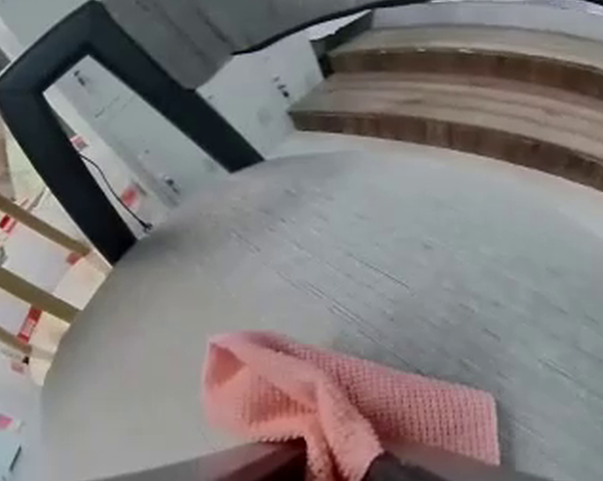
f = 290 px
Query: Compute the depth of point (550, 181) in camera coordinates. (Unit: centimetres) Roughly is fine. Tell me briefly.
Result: The camera is 61 cm from point (550, 181).
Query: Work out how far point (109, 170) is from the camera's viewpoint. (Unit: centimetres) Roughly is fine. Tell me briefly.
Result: Point (109, 170) sits about 97 cm away.
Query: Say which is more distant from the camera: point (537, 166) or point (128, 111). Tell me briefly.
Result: The more distant is point (128, 111).
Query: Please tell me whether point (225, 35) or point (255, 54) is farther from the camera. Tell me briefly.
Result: Point (255, 54), it's more distant.
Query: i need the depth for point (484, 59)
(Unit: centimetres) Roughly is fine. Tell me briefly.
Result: It's roughly 81 cm from the lens.
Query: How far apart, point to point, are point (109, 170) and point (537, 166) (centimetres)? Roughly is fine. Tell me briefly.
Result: Just about 136 cm.
